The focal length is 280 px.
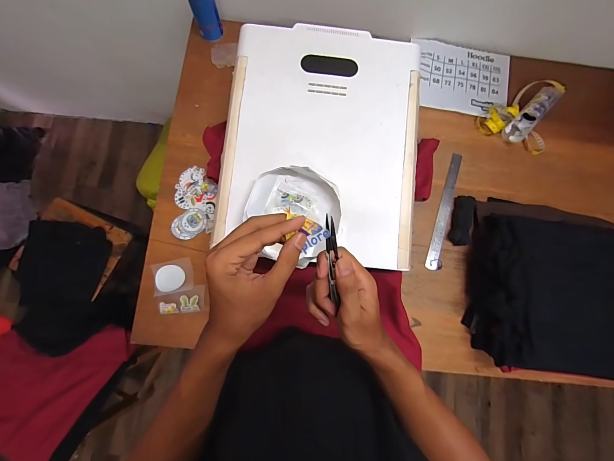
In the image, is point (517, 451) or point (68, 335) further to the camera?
point (517, 451)

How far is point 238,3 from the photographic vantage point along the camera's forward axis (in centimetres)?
83.3

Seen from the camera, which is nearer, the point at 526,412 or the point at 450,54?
the point at 450,54

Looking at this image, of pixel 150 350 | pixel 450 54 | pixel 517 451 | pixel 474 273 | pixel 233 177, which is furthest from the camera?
pixel 517 451

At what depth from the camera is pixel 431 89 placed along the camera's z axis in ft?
2.664

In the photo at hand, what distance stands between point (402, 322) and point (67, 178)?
72.75 inches

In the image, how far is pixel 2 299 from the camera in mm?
1446

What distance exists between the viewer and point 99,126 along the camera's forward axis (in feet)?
5.249

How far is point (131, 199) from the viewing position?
5.303ft

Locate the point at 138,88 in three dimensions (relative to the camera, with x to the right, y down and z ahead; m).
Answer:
(-1.031, -0.872, 1.742)

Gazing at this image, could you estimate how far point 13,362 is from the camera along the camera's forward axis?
0.839 metres

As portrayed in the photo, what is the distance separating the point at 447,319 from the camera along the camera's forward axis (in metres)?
0.722

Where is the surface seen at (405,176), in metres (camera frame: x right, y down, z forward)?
(0.203, -0.112, 0.588)

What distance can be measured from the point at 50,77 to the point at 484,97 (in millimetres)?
2131

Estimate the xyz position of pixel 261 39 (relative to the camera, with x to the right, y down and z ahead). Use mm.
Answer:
(-99, -413, 616)

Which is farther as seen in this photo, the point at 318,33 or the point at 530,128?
the point at 530,128

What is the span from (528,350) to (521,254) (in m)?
0.203

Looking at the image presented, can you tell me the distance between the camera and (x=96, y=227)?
95.7 centimetres

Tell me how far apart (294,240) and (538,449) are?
1.993 meters

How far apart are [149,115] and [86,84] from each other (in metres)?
0.339

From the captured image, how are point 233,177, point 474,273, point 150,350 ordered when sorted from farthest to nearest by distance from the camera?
point 150,350 → point 474,273 → point 233,177

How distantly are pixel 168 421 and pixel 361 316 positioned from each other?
22.6 centimetres

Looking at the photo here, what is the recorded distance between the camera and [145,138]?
161.5 cm
